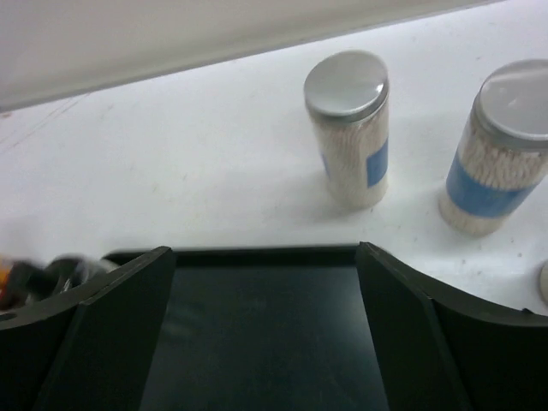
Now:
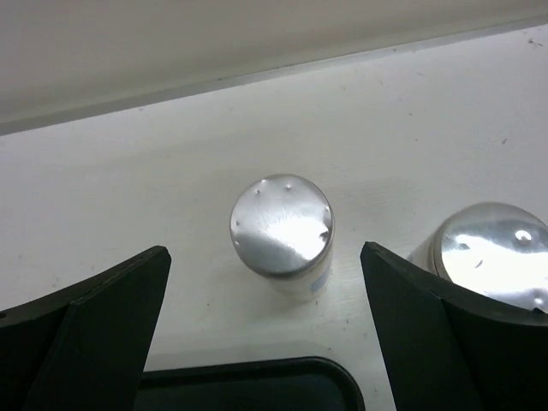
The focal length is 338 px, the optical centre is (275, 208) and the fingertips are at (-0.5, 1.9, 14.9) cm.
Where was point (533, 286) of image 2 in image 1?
out of view
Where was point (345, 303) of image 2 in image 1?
[399, 211]
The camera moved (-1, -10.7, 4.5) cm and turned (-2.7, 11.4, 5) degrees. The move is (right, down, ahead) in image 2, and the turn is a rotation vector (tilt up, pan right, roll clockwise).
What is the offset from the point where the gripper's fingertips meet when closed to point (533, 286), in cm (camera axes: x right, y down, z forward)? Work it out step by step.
Same point in image 1: out of view, so can't triangulate
Depth by eye ≈ 15.6 cm
Right of the camera ≈ 12.1 cm
Down from the camera ≈ 3.7 cm
From the fingertips = (right, down, depth) − fingertips = (12.1, 3.7, 15.6) − (-0.5, 1.9, 14.9) = (12.6, 1.8, 0.7) cm
Between the fingers? no
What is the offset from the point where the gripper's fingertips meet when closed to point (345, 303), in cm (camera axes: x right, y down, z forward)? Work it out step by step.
Same point in image 1: (399, 211)
Lens distortion: small
With the camera's turn undone = (399, 211) rotated by (2.7, -11.4, -5) degrees = (326, 188)
Parallax in y = 188 − 303 = -115 px
Pixels from centre = 188 − 208 = -20 px
Depth = (focal length × move down − pixels from centre × move ahead) / parallax = (338 × (-10.7) − (-20) × 4.5) / (-115) = (-3616.6 − (-90)) / (-115) = -3526.6 / (-115) = 30.7 cm
Right of the camera = (x − centre x) × depth / focal length = (345 − 275) × 30.7 / 338 = 6.4 cm
Down from the camera = (y − centre y) × depth / focal length = (303 − 208) × 30.7 / 338 = 8.6 cm
From the fingertips = (right, down, depth) − fingertips = (6.4, 8.6, 30.7) − (-0.5, 1.9, 14.9) = (6.9, 6.7, 15.8) cm
Between the fingers? no
